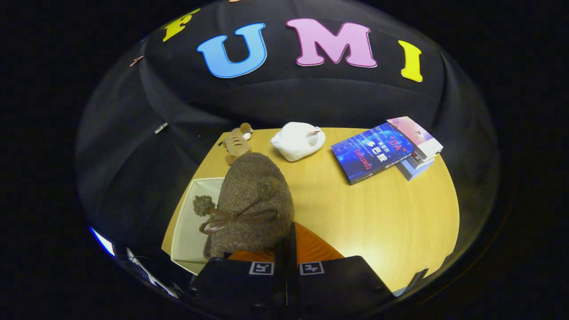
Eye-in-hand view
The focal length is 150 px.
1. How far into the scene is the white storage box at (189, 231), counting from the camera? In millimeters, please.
Depth: 265 millimeters.
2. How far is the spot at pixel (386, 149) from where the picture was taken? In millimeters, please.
Estimated at 396 millimeters.
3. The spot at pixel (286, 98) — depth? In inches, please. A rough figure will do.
Estimated at 24 inches.
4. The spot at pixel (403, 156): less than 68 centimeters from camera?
yes
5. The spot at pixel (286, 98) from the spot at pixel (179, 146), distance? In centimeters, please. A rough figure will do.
78 centimeters
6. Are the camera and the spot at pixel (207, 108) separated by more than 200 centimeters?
no
